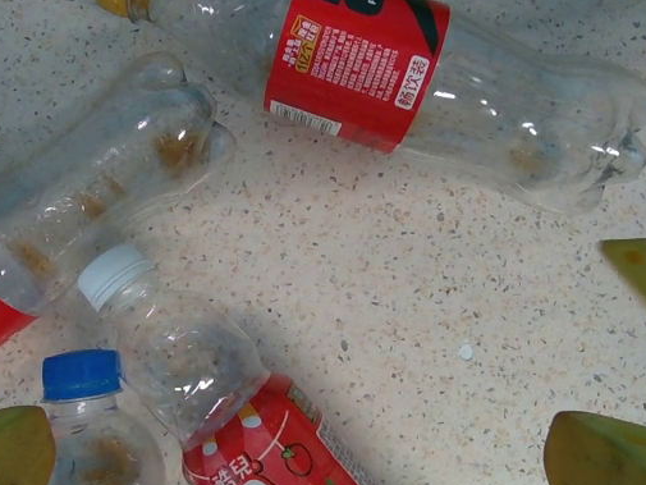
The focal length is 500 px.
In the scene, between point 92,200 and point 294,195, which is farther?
point 294,195

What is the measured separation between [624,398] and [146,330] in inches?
9.68

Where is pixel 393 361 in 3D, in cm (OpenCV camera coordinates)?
(3.5, 6.0, 25.4)

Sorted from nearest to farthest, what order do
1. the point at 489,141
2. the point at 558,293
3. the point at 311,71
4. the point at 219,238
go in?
the point at 311,71
the point at 489,141
the point at 219,238
the point at 558,293

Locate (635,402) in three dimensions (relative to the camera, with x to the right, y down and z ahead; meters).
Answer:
(0.164, 0.084, 0.269)

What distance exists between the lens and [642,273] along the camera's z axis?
14.7 cm

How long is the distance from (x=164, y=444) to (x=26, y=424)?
0.546 feet

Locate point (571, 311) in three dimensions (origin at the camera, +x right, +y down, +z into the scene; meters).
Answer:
(0.132, 0.037, 0.272)

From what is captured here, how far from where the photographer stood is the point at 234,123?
261mm

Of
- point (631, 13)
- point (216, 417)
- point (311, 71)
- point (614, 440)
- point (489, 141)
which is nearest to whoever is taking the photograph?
point (614, 440)

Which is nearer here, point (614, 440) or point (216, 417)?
point (614, 440)

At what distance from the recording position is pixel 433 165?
274 mm

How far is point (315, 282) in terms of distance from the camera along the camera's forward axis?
0.254 metres

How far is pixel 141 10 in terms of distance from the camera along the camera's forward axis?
8.84 inches

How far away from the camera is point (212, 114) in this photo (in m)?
0.214

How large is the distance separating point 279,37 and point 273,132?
66 mm

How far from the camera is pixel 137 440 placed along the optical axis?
19.9 cm

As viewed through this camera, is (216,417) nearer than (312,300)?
Yes

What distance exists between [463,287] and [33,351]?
21.8 cm

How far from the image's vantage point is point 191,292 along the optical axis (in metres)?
0.241

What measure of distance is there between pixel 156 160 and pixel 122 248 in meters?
0.040

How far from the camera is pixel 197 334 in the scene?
0.209 m

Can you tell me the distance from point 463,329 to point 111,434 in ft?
0.574
